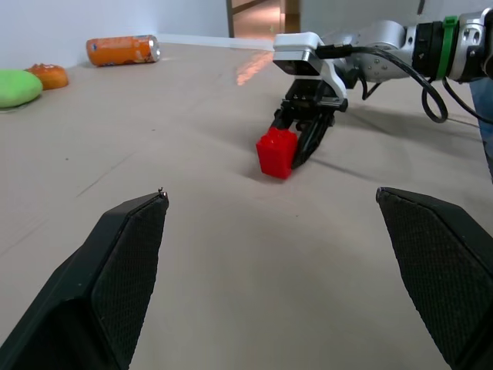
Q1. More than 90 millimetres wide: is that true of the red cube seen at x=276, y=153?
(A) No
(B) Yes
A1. (A)

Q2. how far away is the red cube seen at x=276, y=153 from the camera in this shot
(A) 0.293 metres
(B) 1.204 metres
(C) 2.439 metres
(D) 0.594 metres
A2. (A)

